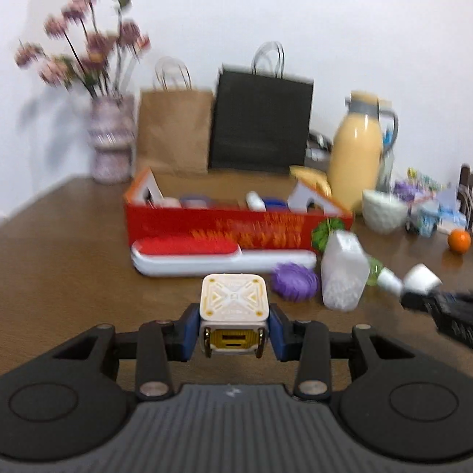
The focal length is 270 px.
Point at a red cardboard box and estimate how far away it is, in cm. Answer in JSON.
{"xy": [295, 229], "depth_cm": 37.2}
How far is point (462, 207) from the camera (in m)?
0.83
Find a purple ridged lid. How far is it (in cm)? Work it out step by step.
Location: (295, 283)
Endpoints: (272, 278), (317, 286)
Apparent size = √((317 − 272)² + (286 − 278)²) = 46 px
Actual size ≈ 5.2 cm
Distance from the camera = focal length × actual size ÷ apparent size = 270 × 5.2 ÷ 46 = 30.5 cm
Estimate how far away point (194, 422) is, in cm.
4.8
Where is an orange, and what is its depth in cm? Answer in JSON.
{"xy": [459, 238], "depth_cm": 47.8}
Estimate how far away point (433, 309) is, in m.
0.17
